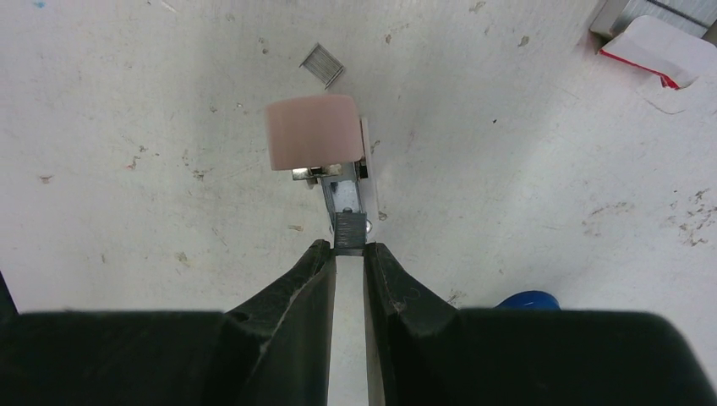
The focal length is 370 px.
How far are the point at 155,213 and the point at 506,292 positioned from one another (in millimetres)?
194

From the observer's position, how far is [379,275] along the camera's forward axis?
100 millimetres

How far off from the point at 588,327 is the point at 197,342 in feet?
0.114

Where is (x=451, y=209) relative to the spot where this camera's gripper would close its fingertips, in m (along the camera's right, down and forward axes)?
(0.050, -0.015, 0.029)

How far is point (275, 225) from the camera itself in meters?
0.183

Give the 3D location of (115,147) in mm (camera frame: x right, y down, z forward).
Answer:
(-105, -24, 158)

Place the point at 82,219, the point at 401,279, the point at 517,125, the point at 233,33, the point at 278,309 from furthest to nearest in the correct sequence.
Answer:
the point at 82,219 → the point at 517,125 → the point at 233,33 → the point at 401,279 → the point at 278,309

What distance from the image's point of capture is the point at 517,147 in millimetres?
160

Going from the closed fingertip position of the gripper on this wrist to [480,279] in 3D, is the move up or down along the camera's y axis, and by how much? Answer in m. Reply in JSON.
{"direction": "down", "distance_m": 0.025}

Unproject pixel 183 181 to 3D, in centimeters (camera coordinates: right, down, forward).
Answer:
(-7.9, -1.0, 16.8)

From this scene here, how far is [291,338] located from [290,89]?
0.117 metres

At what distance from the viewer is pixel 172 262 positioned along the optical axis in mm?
197

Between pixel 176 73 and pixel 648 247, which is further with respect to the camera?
pixel 648 247

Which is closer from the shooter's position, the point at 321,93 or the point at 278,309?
the point at 278,309

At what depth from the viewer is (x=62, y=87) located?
0.143 m

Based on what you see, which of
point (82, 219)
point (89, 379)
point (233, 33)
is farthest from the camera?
point (82, 219)

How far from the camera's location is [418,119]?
15.2 centimetres

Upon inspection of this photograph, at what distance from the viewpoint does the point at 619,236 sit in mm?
189

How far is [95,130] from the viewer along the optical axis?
0.154 m

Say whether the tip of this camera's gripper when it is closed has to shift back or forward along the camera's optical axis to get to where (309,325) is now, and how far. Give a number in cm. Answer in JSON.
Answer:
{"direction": "back", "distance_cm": 8.1}

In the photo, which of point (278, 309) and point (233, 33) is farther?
point (233, 33)

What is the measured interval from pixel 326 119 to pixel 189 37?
3.36 inches

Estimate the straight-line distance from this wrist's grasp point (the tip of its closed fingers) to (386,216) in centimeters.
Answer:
3.8

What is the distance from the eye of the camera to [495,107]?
150mm

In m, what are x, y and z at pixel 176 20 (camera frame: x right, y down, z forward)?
(-0.064, -0.065, 0.130)

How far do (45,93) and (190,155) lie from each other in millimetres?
58

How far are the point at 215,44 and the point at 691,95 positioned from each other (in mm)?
189
